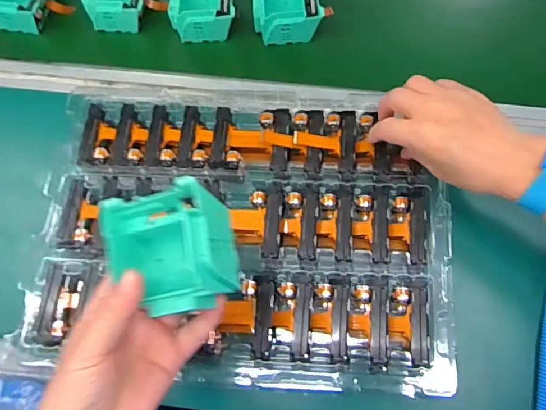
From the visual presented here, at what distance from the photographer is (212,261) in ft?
0.909

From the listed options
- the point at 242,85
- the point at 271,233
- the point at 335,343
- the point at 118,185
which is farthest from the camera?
the point at 242,85

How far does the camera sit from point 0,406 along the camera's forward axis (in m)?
0.371

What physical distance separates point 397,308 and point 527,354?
0.414 feet

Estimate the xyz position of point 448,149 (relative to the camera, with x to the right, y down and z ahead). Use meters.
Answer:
(0.137, -0.043, 0.327)

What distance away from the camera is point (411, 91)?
1.175 feet

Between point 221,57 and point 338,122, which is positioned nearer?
point 338,122

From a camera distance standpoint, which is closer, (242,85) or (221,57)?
(242,85)

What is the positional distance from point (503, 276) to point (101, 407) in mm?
358

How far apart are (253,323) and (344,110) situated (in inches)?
8.70

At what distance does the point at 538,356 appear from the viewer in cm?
36.8

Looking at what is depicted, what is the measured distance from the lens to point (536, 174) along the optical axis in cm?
29.8

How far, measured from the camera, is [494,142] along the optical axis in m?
0.320

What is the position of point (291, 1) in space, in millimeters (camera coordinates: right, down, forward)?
(25, -247, 531)

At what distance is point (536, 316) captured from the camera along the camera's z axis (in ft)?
1.249

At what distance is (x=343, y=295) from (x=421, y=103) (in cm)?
17.5

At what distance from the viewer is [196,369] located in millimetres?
401

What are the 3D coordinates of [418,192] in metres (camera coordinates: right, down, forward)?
(0.135, -0.011, 0.390)

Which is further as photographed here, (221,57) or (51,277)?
(221,57)

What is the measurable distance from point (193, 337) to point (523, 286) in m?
0.306

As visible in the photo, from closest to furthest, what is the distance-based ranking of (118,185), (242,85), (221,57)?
(118,185), (242,85), (221,57)

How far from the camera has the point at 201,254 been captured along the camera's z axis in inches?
10.77
